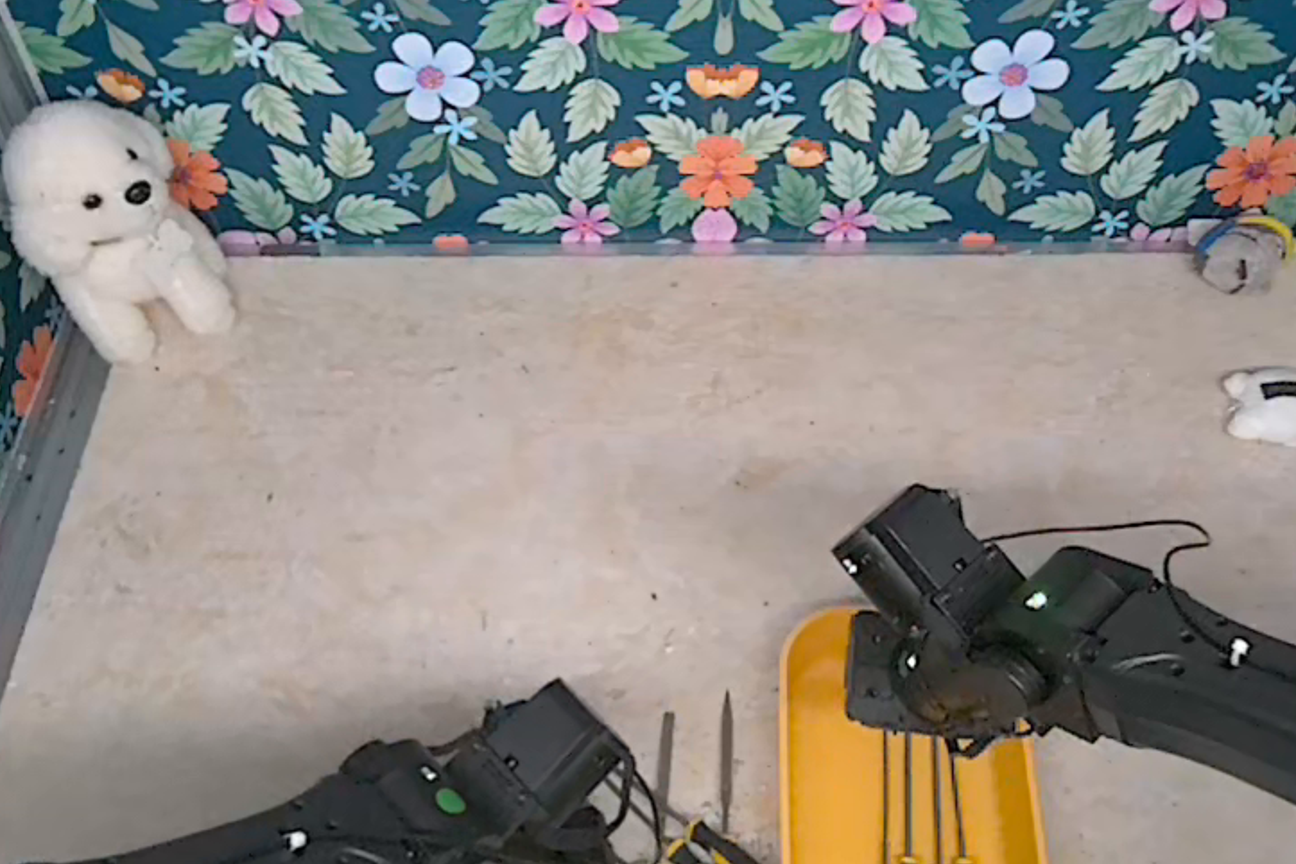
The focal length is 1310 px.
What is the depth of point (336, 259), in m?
1.25
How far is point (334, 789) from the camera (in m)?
0.60
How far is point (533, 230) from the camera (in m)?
1.25
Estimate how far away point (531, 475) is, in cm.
108.0
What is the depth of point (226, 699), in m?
0.96
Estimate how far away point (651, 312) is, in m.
1.19
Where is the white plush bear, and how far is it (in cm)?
(122, 257), 108.8 cm
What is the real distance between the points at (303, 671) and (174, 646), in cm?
10.3
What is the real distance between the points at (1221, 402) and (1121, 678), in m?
0.62
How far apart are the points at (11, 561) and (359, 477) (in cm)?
29.2
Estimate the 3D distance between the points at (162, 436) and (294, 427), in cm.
11.4
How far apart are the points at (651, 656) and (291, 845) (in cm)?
44.5
